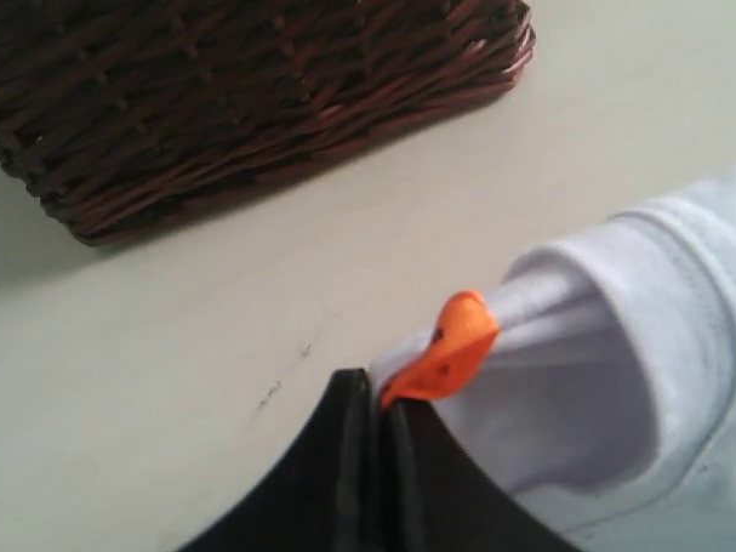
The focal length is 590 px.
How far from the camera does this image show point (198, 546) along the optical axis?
6.3 cm

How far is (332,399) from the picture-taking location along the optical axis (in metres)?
0.101

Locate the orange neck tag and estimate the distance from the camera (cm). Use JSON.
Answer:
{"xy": [451, 345], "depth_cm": 10.2}

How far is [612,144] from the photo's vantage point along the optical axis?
0.290 m

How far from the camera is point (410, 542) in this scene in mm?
65

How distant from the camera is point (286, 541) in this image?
0.211 ft

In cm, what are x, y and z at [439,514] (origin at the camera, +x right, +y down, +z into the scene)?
(0.8, 2.8, 7.1)

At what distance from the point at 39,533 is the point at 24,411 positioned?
62 mm

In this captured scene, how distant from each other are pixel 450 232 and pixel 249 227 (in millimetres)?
110

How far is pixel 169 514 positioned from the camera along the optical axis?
25.1cm

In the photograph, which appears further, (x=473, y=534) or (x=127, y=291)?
(x=127, y=291)

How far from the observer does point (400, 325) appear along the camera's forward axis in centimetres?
26.9

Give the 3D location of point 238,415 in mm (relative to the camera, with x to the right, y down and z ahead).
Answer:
(-57, 61, 266)

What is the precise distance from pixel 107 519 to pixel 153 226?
150 millimetres

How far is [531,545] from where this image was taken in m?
0.064

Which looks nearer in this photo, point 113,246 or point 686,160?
point 686,160

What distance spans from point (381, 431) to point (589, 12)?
32.2 cm

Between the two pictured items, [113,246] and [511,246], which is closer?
[511,246]
